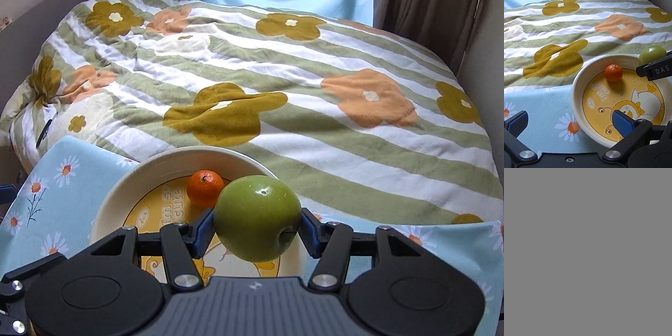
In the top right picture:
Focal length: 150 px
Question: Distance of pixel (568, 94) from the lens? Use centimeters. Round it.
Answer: roughly 29 cm

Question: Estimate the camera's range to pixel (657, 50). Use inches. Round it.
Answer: roughly 9 in

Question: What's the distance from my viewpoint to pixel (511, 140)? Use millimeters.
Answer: roughly 69 mm

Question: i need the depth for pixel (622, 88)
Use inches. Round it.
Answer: roughly 11 in

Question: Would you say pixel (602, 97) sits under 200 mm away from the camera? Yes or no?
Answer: no

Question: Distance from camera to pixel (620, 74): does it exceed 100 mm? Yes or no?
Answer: yes

